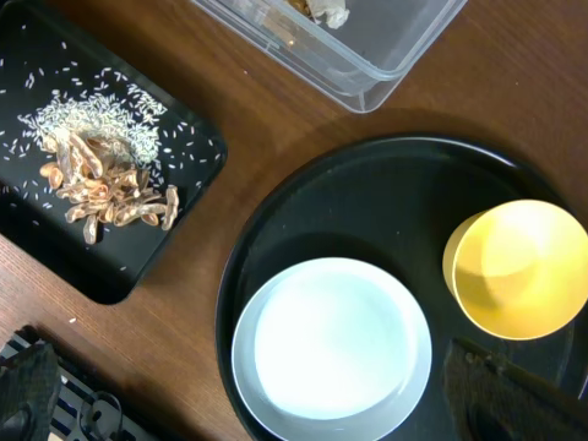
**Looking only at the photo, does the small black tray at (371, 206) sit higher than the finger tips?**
yes

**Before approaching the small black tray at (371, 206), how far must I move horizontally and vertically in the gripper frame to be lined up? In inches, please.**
4.4in right, 3.3in down

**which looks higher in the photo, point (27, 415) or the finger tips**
the finger tips

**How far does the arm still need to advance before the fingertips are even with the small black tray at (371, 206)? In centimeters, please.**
27.9cm

